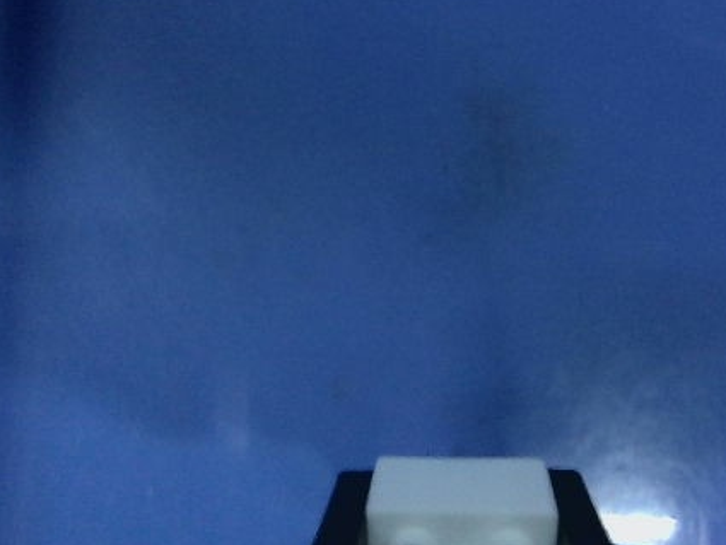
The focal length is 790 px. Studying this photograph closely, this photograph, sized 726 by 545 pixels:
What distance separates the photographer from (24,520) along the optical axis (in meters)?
0.182

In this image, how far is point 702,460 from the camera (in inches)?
7.08

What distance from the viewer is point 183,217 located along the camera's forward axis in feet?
0.577

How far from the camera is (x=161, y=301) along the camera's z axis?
0.178m

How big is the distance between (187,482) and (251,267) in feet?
0.164

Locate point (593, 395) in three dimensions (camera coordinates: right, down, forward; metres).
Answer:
(0.052, 0.028, 0.178)

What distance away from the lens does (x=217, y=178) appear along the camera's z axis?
6.89 inches

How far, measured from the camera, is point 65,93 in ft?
0.569

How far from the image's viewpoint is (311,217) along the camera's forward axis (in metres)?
0.176

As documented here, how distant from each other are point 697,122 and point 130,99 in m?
0.126

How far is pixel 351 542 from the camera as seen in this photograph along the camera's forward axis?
0.435ft

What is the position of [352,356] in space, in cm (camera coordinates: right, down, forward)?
(-0.2, 1.9, 17.8)

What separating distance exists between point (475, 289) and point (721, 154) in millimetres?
63

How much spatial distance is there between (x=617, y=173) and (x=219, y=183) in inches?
3.48

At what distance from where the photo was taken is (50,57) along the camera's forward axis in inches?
6.80

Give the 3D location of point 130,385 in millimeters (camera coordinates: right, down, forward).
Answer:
(-51, 25, 179)

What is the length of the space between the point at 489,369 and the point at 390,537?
5.4cm
